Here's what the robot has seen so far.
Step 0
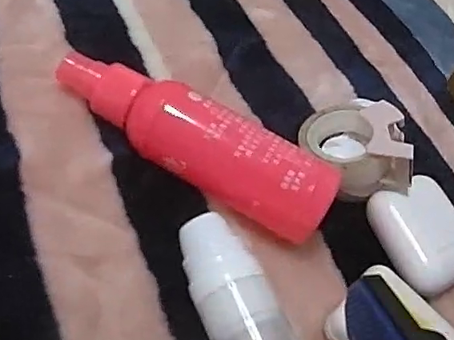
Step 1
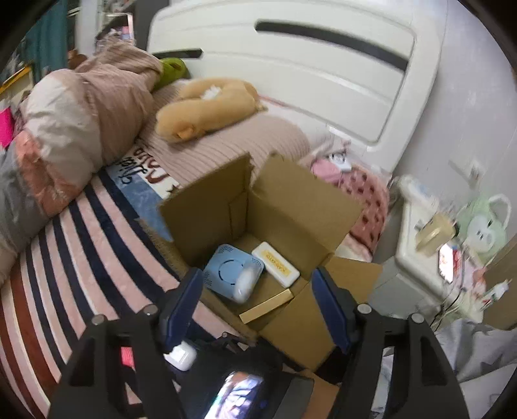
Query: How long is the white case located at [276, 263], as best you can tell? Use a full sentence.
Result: Physically, the white case located at [276, 263] is about 8.6 cm in length.
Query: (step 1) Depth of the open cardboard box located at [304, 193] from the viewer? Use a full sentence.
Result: The distance between the camera and the open cardboard box located at [304, 193] comes out to 25.1 cm.
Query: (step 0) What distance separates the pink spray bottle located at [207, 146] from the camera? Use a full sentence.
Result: The z-distance from the camera to the pink spray bottle located at [207, 146] is 17.4 cm.
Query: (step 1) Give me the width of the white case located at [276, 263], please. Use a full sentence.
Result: The breadth of the white case located at [276, 263] is about 3.6 cm.
